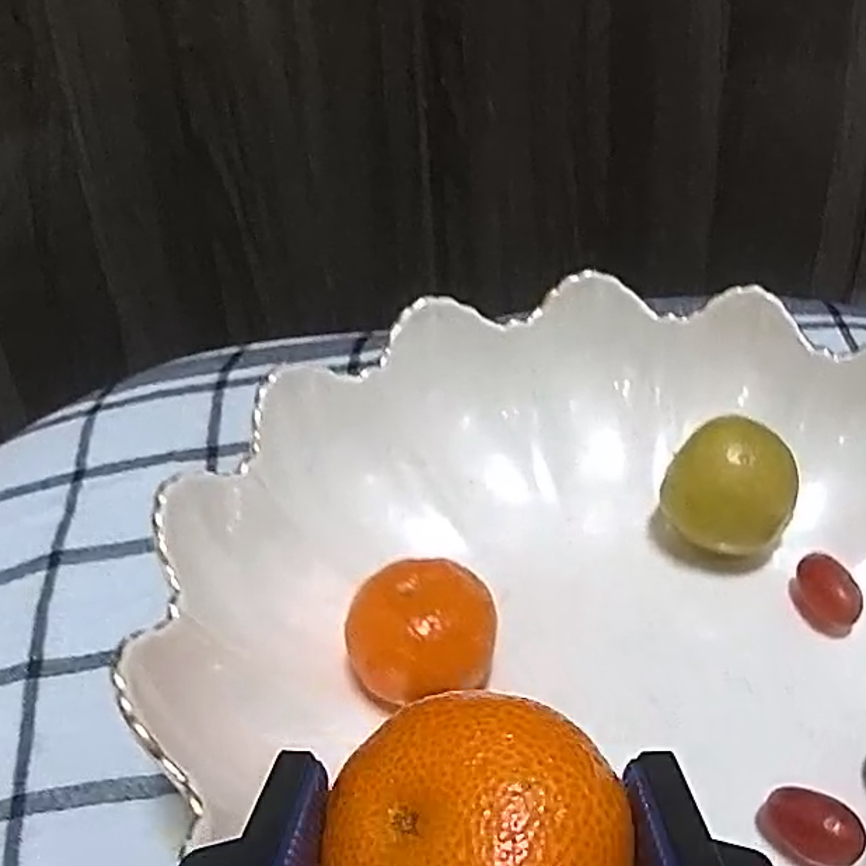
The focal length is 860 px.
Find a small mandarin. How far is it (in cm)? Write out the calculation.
Location: (418, 627)
Endpoints: (345, 650), (497, 608)
Size in the image = √((497 − 345)² + (650 − 608)²) = 158 px
Real size ≈ 4.5 cm
Depth = focal length × real size ÷ size in the image = 860 × 4.5 ÷ 158 = 24.5 cm
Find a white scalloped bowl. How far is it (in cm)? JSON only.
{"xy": [286, 440], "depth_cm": 27.0}
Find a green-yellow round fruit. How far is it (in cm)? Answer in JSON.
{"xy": [726, 486], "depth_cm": 26.8}
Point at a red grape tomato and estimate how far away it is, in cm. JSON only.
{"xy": [828, 593], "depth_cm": 26.4}
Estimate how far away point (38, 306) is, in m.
0.47
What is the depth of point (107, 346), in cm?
53.3
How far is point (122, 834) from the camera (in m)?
0.23
